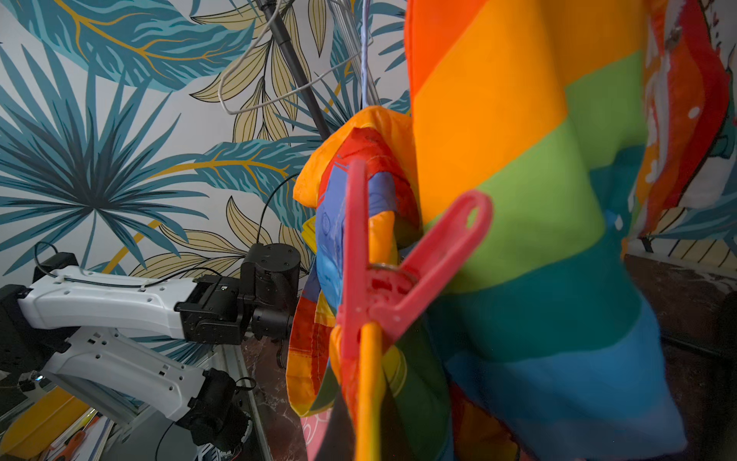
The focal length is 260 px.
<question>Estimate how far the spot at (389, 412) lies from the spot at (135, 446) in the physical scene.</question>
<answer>86.4 centimetres or so.</answer>
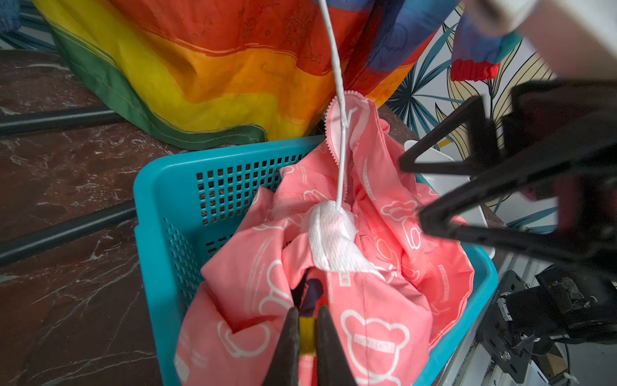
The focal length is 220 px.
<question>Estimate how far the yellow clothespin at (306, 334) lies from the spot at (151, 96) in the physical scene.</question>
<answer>29.5 centimetres or so.</answer>
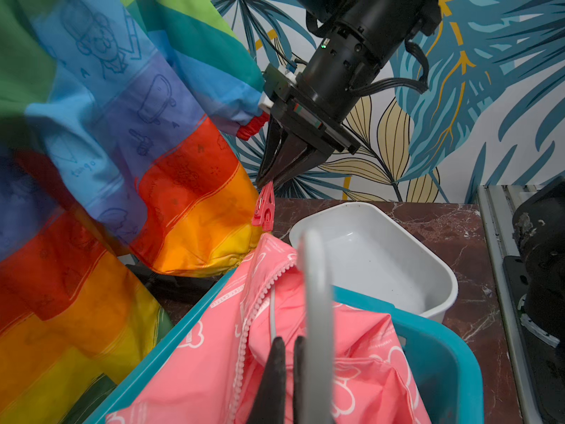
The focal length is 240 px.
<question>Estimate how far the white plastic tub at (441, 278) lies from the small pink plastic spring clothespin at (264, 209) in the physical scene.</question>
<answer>23.4 centimetres or so.</answer>
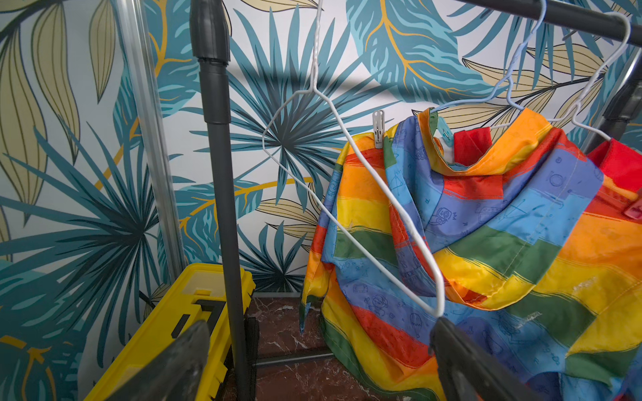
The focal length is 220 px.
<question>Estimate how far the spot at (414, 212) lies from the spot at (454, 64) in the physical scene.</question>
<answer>48.5 centimetres or so.</answer>
